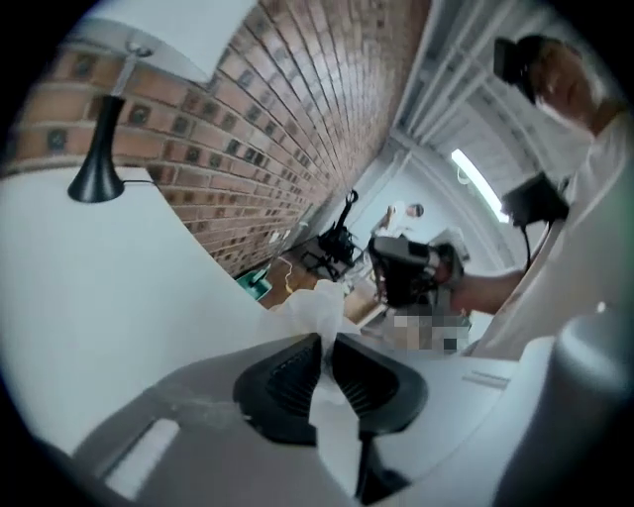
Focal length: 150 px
Tell me how far into the scene the spot at x=290, y=221 sits, measured from the camera. Answer in cm. 128.7
Range to the spot at x=314, y=275? Answer in cm. 202.6
Please report the distance between the lens and the spot at x=291, y=137. Answer in cm. 54.0
Along the viewing direction, how far away is the spot at x=265, y=152? Answer in cm. 49.4
What's the camera's distance to the spot at x=415, y=254? Answer in cm. 18.4
Is the spot at x=429, y=161 farther from the camera than the spot at x=210, y=349, or is it the other way around? spot at x=429, y=161
